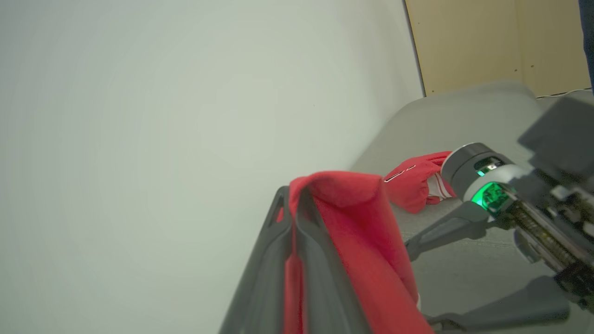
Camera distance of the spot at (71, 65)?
Depth: 299 millimeters.
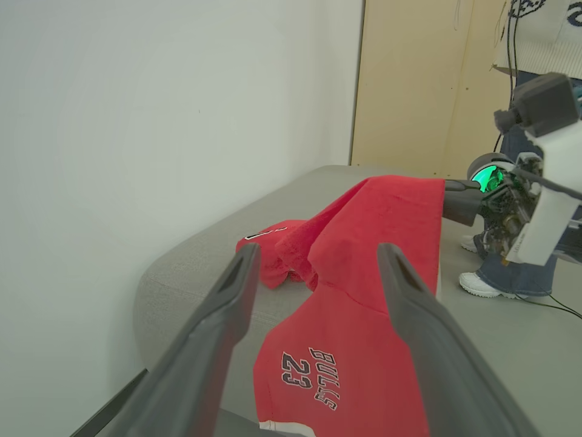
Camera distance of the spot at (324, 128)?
Depth: 1484 millimeters.
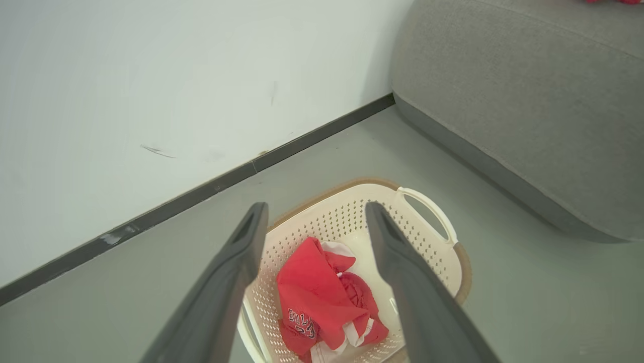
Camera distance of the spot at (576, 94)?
Depth: 317 millimeters.
